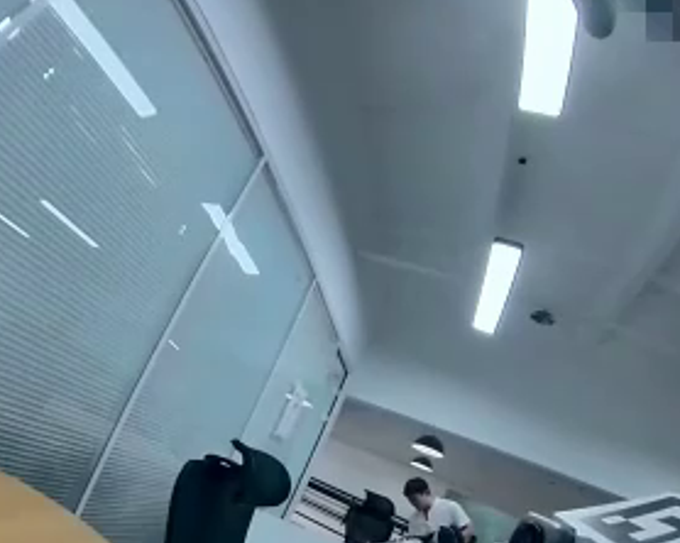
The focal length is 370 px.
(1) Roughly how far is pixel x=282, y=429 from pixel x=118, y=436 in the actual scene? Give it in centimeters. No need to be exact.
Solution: 168 centimetres
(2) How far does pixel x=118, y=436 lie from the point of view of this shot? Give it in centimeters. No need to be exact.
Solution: 116 centimetres
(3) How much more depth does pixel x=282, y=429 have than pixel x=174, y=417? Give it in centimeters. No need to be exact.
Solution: 119 centimetres
